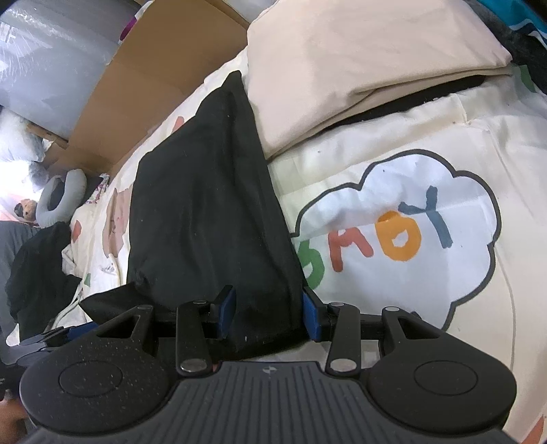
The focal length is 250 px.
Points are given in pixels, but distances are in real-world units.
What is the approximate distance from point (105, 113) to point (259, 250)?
687 millimetres

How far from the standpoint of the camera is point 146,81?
45.3 centimetres

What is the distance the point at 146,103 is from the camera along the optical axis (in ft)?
1.733

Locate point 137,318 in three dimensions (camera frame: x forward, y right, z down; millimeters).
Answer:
(78, -48, 32)

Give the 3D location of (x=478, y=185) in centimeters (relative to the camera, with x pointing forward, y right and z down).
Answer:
(11.9, 13.0, -2.8)

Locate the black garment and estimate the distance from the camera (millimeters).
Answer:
(205, 205), 243 millimeters

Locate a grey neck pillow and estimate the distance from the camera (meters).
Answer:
(64, 200), 0.687 meters

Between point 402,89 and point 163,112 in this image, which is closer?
point 402,89

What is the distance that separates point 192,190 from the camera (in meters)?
0.270

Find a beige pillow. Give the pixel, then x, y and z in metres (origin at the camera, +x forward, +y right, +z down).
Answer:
(359,61), at (0.156, 0.067, -0.129)

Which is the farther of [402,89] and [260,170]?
[260,170]

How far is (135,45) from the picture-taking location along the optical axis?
33.8 centimetres

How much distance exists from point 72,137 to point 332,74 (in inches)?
34.91

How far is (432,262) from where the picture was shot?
0.133 m

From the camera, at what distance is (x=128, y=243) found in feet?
1.388

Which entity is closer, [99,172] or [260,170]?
[260,170]

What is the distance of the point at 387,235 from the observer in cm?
15.5

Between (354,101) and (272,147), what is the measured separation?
8.4 cm

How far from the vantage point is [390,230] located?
15.4 cm
